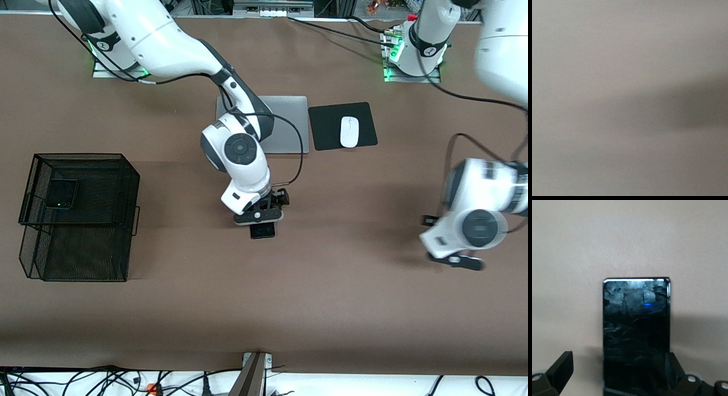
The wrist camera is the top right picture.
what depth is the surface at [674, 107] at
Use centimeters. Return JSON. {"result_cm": 24.7}
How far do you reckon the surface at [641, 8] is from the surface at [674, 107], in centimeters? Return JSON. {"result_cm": 7.3}
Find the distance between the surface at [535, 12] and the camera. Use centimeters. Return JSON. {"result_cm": 25.1}
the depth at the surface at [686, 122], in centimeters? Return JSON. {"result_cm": 24.9}
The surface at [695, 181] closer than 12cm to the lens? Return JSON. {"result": false}
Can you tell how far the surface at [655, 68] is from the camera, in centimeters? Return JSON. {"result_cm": 23.8}
